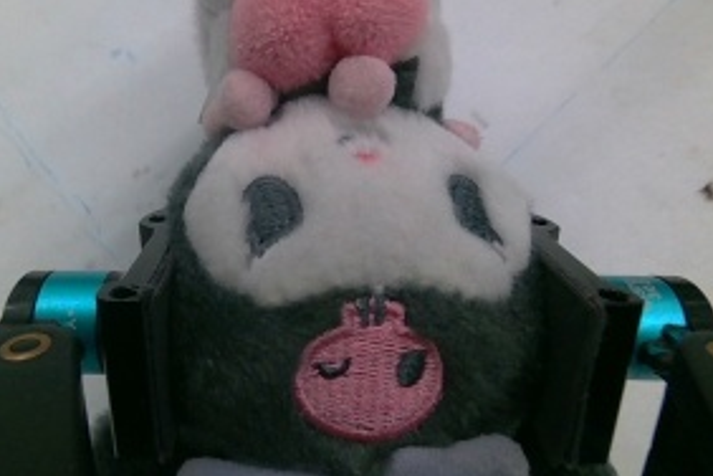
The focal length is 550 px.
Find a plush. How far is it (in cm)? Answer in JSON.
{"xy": [357, 325], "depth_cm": 5.9}
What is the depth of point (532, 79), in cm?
14.1
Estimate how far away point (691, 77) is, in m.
0.139
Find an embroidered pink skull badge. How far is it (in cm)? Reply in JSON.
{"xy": [372, 370], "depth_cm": 5.9}
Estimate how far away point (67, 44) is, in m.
0.151
